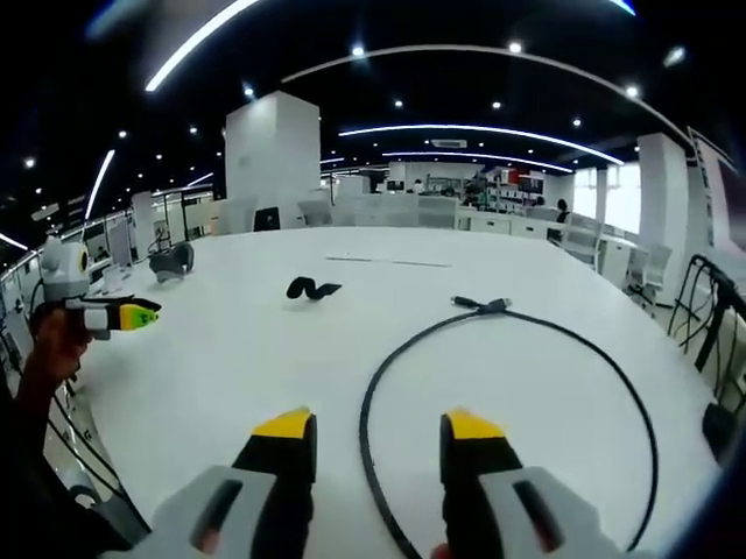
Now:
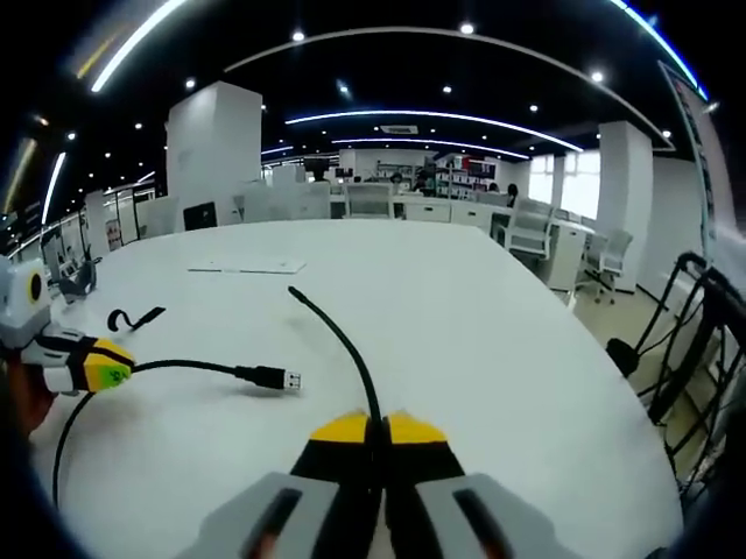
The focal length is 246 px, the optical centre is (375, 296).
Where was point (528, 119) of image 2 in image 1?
[571, 133]
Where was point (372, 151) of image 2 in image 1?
[421, 165]
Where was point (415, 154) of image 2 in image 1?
[463, 167]
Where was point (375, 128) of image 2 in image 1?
[426, 142]
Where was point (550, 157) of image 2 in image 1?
[593, 171]
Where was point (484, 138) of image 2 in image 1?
[530, 151]
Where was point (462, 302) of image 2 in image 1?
[573, 290]
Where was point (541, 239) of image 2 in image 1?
[591, 254]
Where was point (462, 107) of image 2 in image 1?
[509, 122]
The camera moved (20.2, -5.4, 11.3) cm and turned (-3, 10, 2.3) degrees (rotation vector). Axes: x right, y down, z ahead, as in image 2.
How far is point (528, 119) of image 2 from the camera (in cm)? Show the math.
In image 1: (571, 133)
Lens distortion: too large to triangulate
Depth ≈ 321.0 cm
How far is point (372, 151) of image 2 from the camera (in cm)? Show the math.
In image 1: (421, 165)
Lens distortion: too large to triangulate
Depth ≈ 543.8 cm
